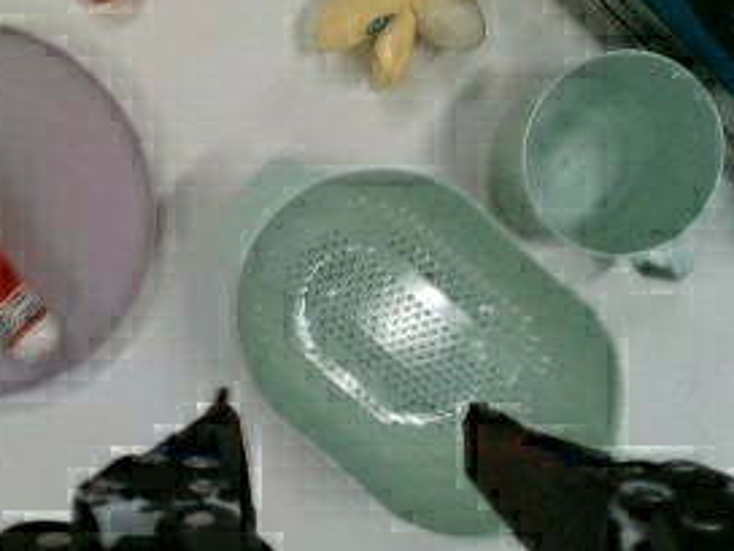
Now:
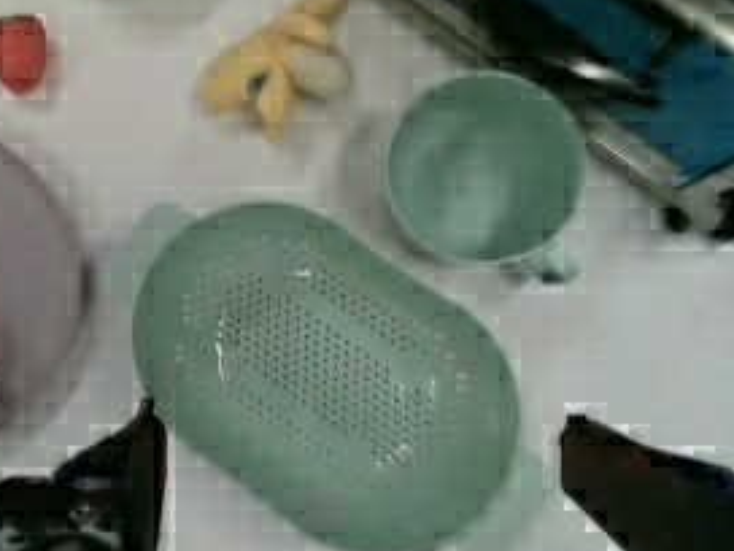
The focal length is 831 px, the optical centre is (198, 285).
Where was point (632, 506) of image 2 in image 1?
on the gripper
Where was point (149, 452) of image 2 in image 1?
on the gripper
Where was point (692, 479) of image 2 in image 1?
on the gripper
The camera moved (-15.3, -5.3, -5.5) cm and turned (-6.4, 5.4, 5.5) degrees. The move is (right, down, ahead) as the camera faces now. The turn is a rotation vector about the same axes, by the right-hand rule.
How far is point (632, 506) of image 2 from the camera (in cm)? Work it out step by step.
Match in image 1: it moves with the camera, so can't triangulate
Depth ≈ 14.7 cm
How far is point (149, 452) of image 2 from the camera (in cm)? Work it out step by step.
Match in image 1: it moves with the camera, so can't triangulate
Depth ≈ 13.7 cm
